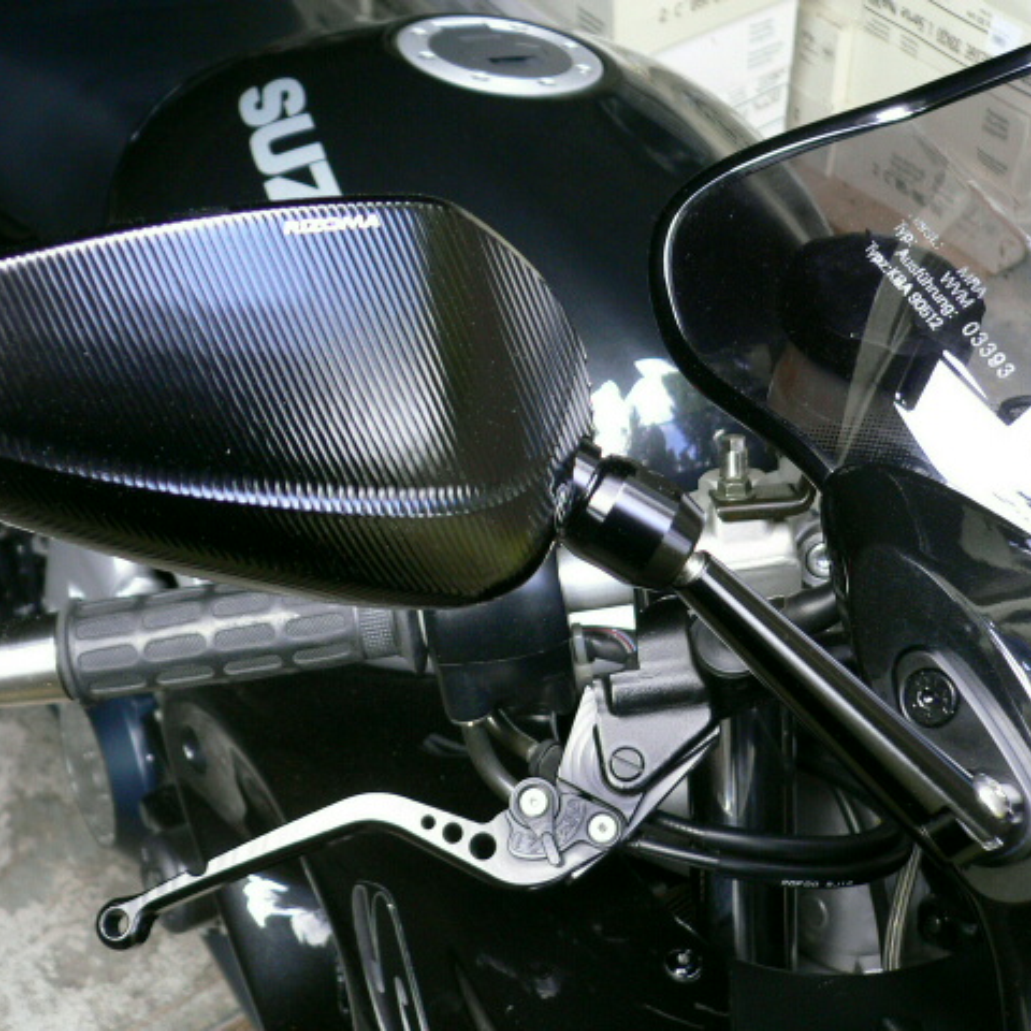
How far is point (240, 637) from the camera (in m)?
0.484
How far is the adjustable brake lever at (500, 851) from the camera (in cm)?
46.5
